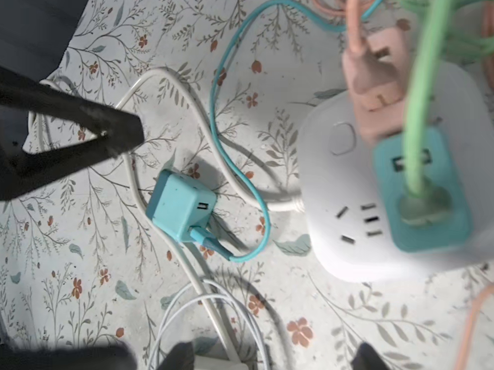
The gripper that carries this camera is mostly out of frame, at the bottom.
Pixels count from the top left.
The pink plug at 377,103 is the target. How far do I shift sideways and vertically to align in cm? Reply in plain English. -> 4.0 cm right and 5.3 cm up, roughly.
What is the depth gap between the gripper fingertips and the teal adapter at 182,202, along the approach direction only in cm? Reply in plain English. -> 15.2 cm or so.
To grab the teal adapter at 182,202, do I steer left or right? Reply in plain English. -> Left.
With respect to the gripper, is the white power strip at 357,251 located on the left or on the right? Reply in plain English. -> I'd say right.
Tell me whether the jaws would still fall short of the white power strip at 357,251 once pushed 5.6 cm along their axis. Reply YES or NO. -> YES
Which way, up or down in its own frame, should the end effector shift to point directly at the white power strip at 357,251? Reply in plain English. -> Move the gripper down.
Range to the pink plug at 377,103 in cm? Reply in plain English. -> Roughly 12.2 cm from the viewpoint.
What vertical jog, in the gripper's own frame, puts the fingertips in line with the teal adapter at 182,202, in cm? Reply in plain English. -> You'd move 4.4 cm down.
